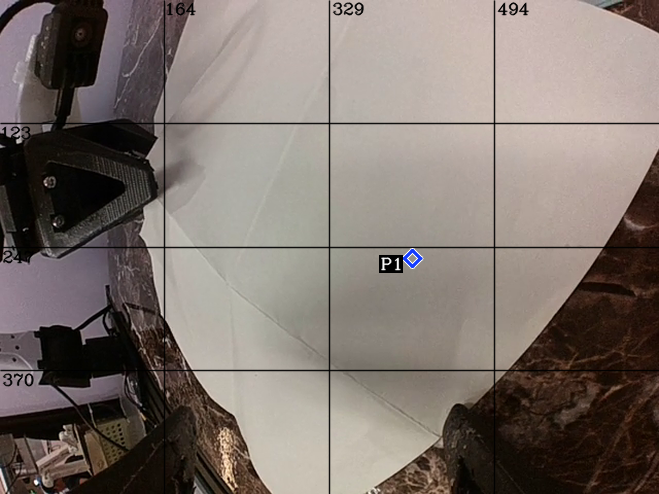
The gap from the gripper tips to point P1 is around 5.7 centimetres.
